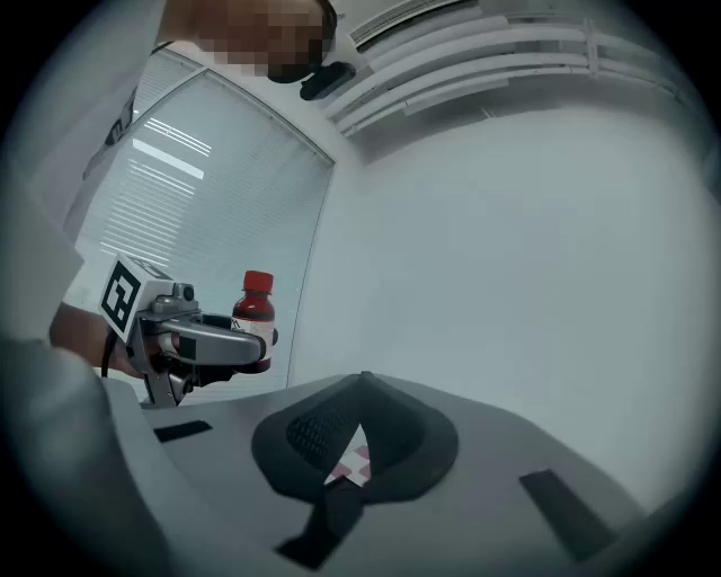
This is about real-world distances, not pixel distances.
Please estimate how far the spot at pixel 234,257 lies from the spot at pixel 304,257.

347 mm

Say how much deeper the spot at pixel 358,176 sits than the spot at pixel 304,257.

304 mm

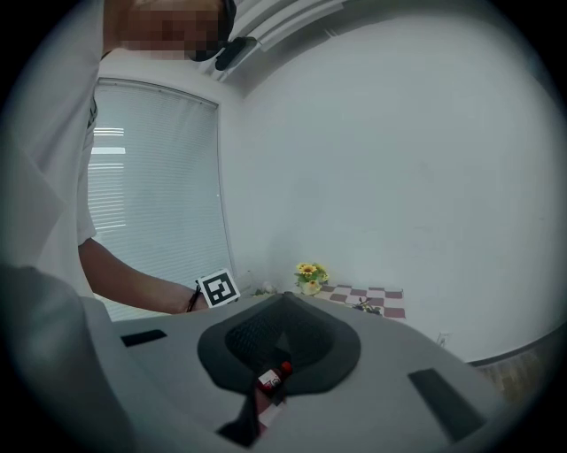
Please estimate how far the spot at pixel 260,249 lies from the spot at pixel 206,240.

401 mm

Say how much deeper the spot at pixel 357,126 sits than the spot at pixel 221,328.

497 mm

